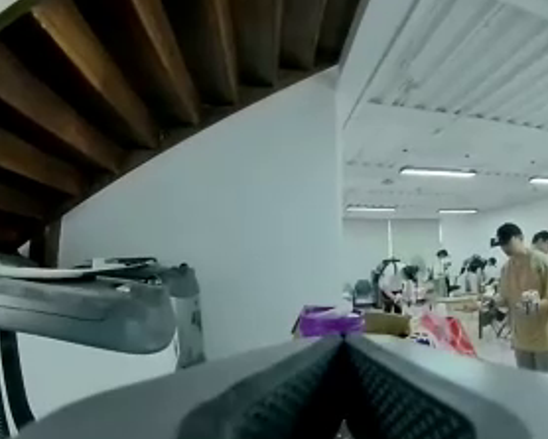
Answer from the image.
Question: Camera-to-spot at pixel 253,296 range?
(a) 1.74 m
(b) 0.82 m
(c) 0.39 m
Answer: (a)

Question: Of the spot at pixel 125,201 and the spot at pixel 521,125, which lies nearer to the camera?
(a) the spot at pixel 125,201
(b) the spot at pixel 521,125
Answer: (a)

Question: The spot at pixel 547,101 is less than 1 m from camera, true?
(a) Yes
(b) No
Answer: (b)

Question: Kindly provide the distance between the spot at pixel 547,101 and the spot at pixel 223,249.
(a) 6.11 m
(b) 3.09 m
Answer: (b)

